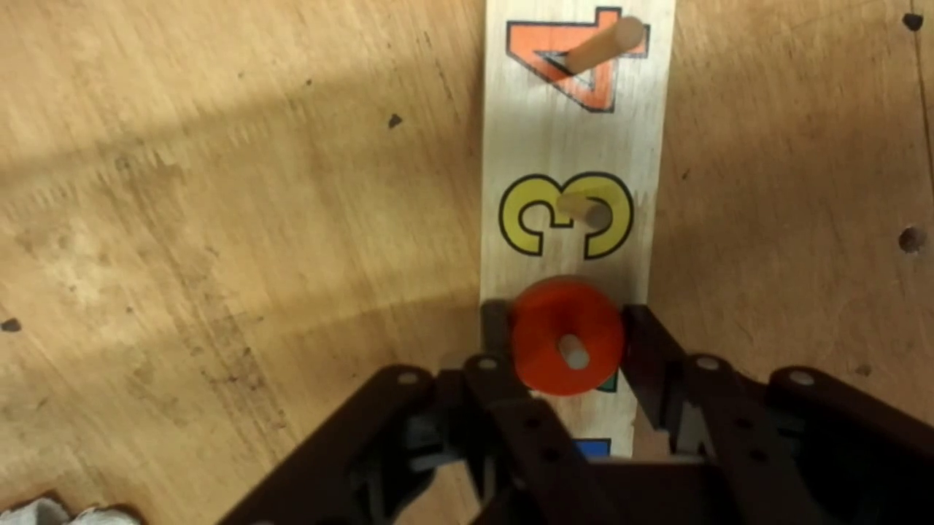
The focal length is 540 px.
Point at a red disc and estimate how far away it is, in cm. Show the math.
Pixel: (565, 306)
Edge pixels: (567, 276), (567, 396)
Span in pixels = 396 - 276 = 120 px
Real span ~ 3.7 cm
Depth = focal length * real span / span in pixels = 540 * 3.7 / 120 = 16.6 cm
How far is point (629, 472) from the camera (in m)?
0.093
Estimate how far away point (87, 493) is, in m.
0.191
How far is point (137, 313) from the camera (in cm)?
17.6
